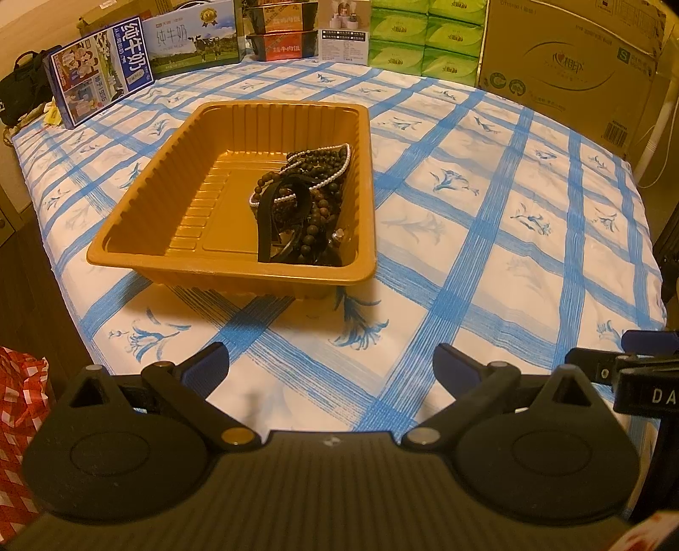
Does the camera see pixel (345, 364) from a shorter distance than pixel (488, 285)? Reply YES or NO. YES.
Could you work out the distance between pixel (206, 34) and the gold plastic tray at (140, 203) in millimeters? About 734 mm apart.
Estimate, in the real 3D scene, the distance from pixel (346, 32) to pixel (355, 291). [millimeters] It comes to 704 mm.
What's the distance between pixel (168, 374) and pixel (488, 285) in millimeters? Around 256 mm, point to point.
